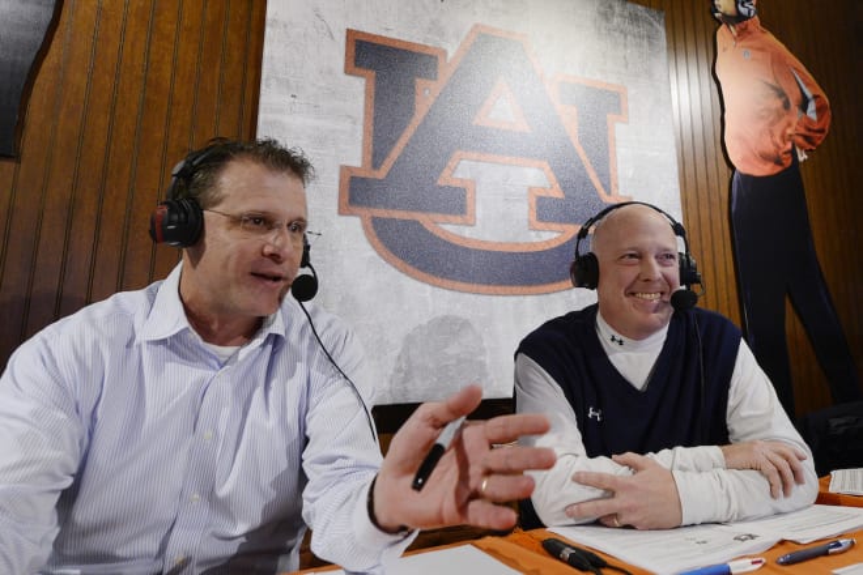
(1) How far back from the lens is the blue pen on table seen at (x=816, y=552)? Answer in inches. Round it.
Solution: I'd estimate 33 inches.
